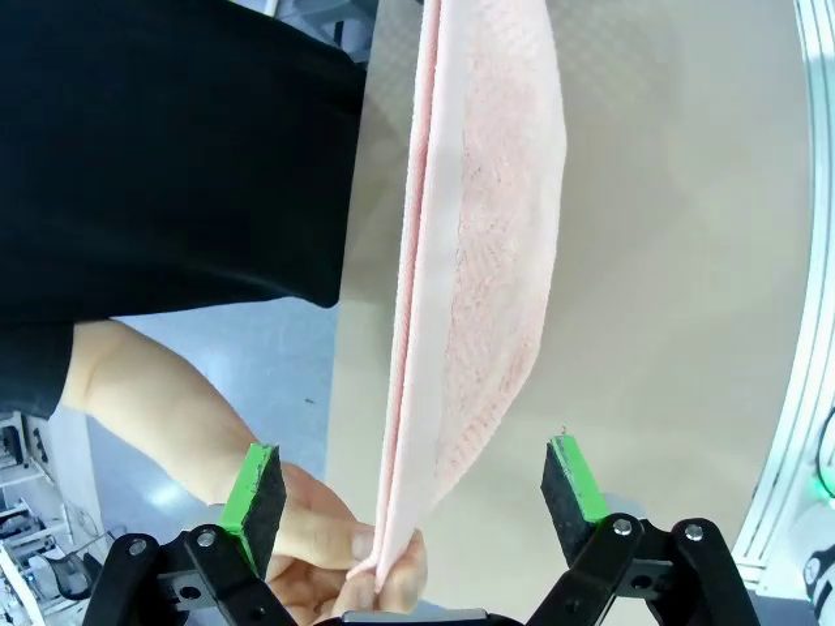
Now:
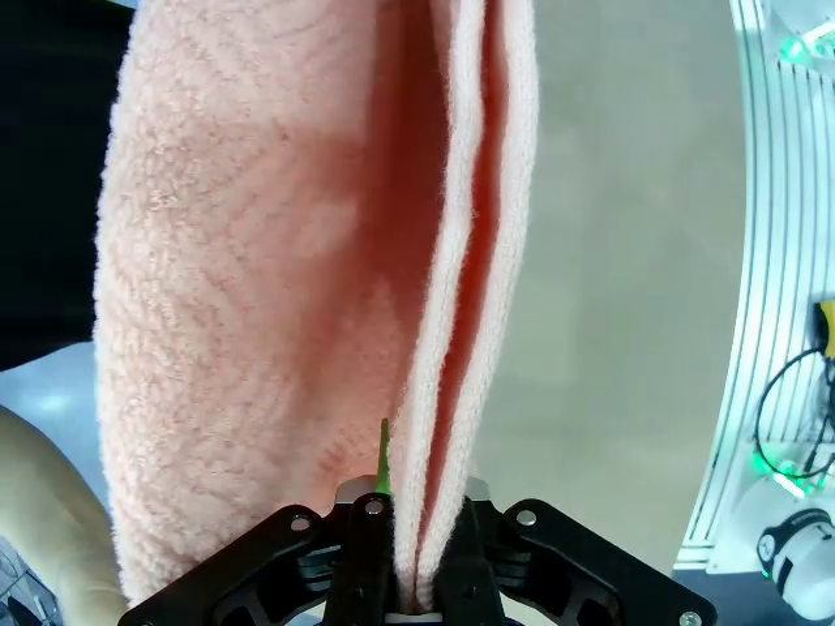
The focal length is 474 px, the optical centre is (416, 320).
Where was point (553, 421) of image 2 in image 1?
[619, 418]
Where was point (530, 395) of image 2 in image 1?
[600, 391]
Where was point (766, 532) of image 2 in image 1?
[814, 556]
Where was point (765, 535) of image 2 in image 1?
[812, 558]
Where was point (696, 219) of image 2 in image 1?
[760, 238]
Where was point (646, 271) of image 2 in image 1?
[712, 285]
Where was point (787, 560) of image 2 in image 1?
[828, 584]
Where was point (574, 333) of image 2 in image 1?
[643, 337]
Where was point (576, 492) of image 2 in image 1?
[634, 487]
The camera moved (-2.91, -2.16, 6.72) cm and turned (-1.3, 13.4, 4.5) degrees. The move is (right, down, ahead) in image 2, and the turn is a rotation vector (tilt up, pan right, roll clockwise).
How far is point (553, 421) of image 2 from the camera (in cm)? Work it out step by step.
Match in image 1: (619, 418)
Lens distortion: too large to triangulate
Estimated depth ~ 49.7 cm
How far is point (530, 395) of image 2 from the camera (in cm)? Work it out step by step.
Match in image 1: (600, 391)
Lens distortion: too large to triangulate
Estimated depth ~ 49.9 cm
